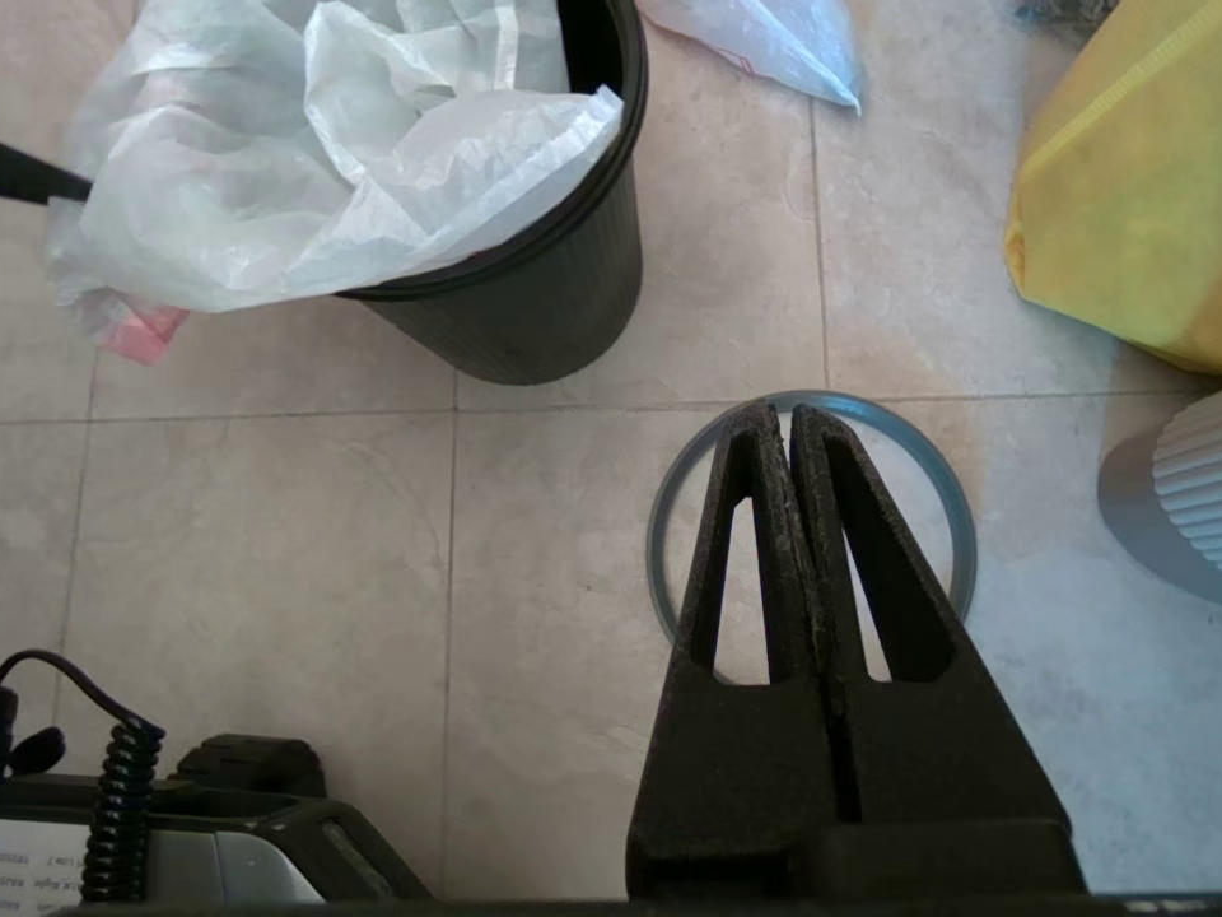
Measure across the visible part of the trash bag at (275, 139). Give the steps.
Physical size ~ 28.0 cm
Edges: (51, 212), (561, 48)
Size in the image = sqrt((561 - 51)**2 + (212 - 48)**2) = 536 px
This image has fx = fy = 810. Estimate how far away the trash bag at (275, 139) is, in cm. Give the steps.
Depth = focal length * physical size / size in the image = 810 * 28.0 / 536 = 42.3 cm
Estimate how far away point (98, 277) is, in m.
0.416
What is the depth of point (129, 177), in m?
0.398
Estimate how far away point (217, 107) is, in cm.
45.4
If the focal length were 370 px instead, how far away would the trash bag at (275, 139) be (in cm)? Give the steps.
Depth = focal length * physical size / size in the image = 370 * 28.0 / 536 = 19.3 cm
